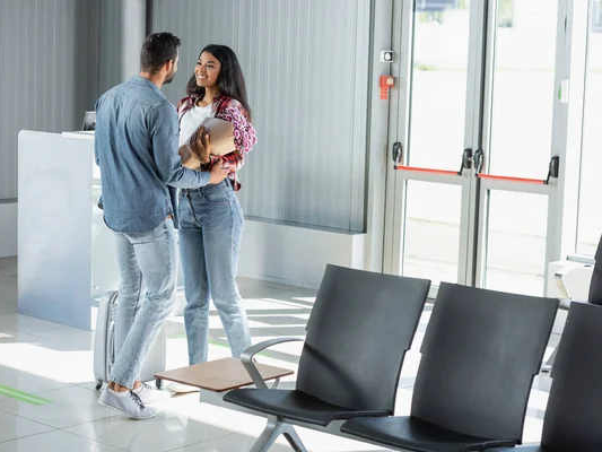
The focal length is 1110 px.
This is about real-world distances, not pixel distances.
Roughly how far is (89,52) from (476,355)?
7.55 metres

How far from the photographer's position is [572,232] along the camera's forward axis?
772 cm

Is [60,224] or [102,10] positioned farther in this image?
[102,10]

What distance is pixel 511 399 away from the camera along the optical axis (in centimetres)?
387

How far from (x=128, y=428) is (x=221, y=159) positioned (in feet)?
4.38

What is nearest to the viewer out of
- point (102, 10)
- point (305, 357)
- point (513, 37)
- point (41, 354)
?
point (305, 357)

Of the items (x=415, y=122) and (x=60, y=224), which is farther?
(x=415, y=122)

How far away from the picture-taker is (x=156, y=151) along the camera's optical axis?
5.03 meters

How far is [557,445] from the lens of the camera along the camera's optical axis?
12.4ft

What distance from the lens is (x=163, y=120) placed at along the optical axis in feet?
16.4

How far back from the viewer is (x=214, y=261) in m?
5.40

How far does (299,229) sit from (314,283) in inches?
17.5

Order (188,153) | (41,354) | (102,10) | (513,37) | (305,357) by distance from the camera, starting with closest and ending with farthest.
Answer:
(305,357) → (188,153) → (41,354) → (513,37) → (102,10)

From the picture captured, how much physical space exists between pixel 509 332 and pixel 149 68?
7.06 feet

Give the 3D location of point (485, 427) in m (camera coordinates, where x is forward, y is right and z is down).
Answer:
(3.92, 0.65, 0.71)

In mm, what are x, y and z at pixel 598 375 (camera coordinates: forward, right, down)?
(3732, 993, 500)

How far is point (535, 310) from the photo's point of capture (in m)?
3.92

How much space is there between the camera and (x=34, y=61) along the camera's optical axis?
1026 cm

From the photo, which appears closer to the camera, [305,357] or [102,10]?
[305,357]

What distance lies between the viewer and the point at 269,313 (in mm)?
7920

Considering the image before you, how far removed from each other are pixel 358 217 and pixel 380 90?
40.2 inches

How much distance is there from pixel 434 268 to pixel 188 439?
384cm

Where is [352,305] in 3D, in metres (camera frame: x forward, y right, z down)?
(4.41, 0.21, 0.32)
